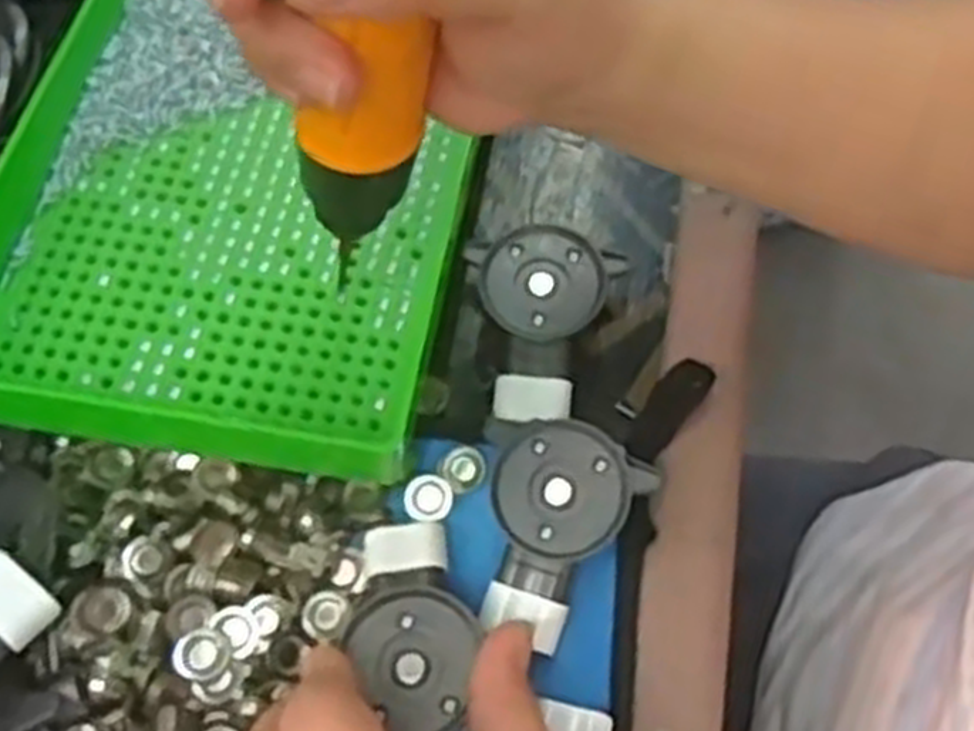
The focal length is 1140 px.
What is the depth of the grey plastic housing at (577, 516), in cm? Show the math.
Edges: (600, 431), (481, 623)
Real size ≈ 7.0 cm
Size in pixels = √((600 - 481)² + (623 - 431)²) = 226 px
Depth = focal length · real size / size in pixels = 1140 · 7.0 / 226 = 35.3 cm
